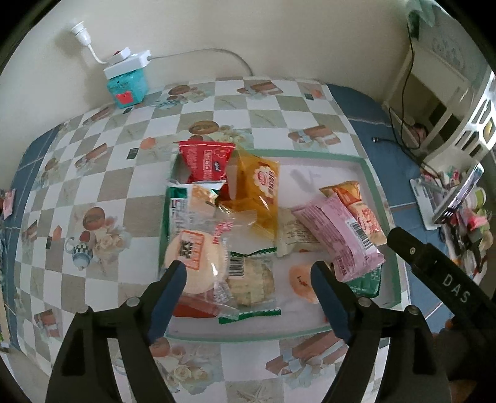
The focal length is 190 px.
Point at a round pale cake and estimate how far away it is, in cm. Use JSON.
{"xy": [195, 257], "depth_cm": 14.5}
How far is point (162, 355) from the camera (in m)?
0.165
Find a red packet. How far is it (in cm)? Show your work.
Location: (207, 161)
Edge pixels: (184, 161), (230, 157)
Apparent size = sqrt((230 - 184)**2 + (161 - 157)**2) = 46 px
Physical size ~ 5.8 cm
Distance = focal length * physical size / apparent size = 190 * 5.8 / 46 = 24.0 cm
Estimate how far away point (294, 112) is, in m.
0.340
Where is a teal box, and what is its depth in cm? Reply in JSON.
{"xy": [127, 83], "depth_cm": 28.5}
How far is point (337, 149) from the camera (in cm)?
30.5
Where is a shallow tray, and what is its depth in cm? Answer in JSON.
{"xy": [310, 153], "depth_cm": 26.2}
